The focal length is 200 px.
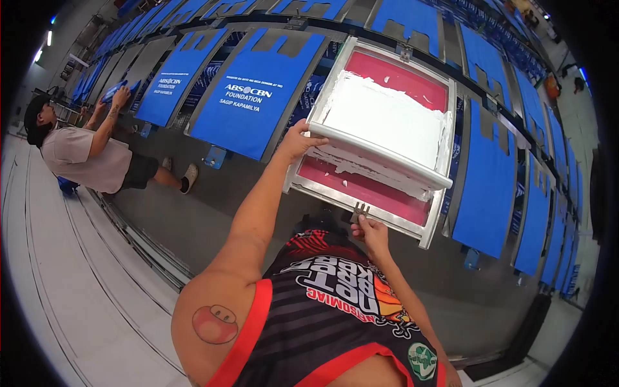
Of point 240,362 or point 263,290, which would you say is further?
point 263,290

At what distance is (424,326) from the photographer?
296 mm

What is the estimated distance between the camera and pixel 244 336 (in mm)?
139

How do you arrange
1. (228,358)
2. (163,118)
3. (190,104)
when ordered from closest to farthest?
1. (228,358)
2. (163,118)
3. (190,104)

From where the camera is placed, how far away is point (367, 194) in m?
0.542

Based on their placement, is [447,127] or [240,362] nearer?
[240,362]

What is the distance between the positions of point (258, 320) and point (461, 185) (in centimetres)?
72.5

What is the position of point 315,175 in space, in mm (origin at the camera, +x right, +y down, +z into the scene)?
(32, -54, 561)

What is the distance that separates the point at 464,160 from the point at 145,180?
1709mm

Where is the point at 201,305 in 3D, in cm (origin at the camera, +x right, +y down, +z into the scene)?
(-9.8, 10.7, 15.0)

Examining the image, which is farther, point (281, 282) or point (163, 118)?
point (163, 118)

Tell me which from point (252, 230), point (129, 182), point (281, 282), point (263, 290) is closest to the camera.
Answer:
point (263, 290)

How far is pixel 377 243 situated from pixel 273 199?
0.260 m

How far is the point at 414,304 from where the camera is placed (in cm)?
34.3

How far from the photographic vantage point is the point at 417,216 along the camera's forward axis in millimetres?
526

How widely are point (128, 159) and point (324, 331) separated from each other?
4.264 feet

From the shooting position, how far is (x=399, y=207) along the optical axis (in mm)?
536

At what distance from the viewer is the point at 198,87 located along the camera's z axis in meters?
1.106

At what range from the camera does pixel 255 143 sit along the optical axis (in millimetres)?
615

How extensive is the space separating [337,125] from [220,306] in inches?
22.13

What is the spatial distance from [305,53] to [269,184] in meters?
0.570

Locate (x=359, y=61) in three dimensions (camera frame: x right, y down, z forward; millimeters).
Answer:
(207, -495, 603)

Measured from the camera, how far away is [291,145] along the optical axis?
455 millimetres
